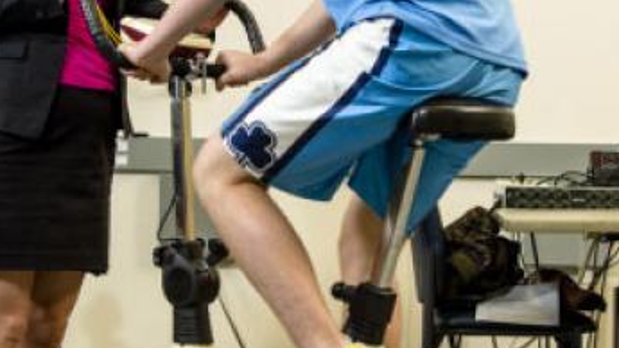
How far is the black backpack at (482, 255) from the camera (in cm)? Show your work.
Opposite edges: (476, 206), (476, 302)
Physical size ≈ 25.3 cm
Apparent size = 302 - 206 = 96 px
Focal length ≈ 1400 px
Depth = focal length × physical size / apparent size = 1400 × 25.3 / 96 = 369.0 cm
